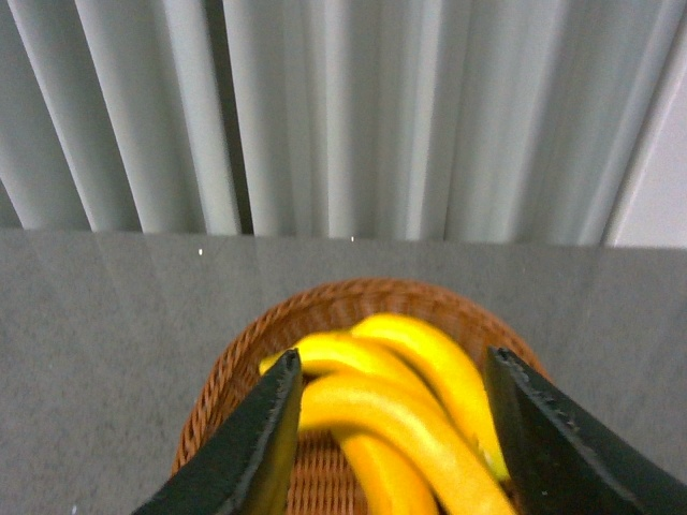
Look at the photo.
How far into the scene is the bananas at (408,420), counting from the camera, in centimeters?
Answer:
about 26.3 centimeters
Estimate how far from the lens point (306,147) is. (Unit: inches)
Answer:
about 23.5 inches
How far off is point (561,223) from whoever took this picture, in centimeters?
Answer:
about 62.2 centimeters
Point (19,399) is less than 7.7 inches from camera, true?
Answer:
no
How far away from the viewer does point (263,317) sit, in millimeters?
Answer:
about 374 millimeters
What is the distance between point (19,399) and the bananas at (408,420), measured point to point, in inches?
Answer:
about 14.0 inches
